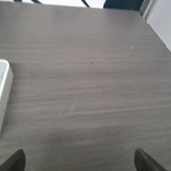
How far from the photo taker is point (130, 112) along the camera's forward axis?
0.164 metres

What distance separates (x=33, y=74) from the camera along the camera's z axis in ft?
0.582

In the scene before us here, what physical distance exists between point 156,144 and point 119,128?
0.048 m

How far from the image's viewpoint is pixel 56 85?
172 mm

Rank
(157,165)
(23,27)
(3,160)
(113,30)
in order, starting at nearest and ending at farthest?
1. (157,165)
2. (3,160)
3. (23,27)
4. (113,30)

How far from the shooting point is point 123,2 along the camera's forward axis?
0.412 metres

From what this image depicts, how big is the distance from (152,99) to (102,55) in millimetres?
117

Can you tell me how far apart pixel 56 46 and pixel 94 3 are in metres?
0.269

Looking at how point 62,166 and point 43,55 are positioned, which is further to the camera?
point 43,55

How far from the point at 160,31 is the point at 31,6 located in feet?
1.311

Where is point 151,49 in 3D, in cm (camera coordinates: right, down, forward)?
(15.2, -7.7, 27.1)

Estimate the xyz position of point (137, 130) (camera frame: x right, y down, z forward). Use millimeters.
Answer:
(69, 57, 150)

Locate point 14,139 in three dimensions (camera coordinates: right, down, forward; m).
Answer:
(-0.081, 0.057, 0.123)

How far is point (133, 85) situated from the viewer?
0.197m

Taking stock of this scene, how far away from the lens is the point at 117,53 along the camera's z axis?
0.791 ft

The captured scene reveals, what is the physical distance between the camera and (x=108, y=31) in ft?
0.954

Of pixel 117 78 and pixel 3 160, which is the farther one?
pixel 117 78

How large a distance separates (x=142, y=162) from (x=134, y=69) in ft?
0.575

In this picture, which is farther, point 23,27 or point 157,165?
point 23,27

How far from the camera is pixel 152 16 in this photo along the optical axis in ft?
1.369

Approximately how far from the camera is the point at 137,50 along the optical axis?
26.0cm

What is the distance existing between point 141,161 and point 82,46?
208 millimetres

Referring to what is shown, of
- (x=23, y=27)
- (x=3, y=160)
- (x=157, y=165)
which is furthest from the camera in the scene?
(x=23, y=27)
